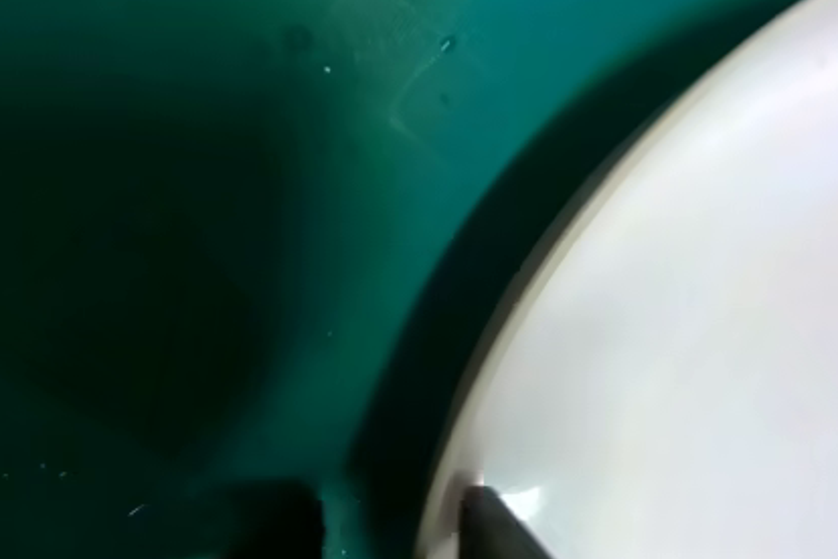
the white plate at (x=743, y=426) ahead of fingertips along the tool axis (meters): 0.02
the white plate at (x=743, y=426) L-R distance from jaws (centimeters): right 6
